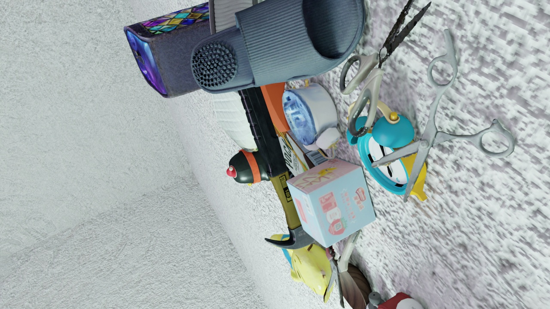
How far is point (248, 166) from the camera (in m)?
0.932
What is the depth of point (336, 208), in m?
0.560
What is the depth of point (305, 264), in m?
0.881
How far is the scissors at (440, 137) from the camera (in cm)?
36.4
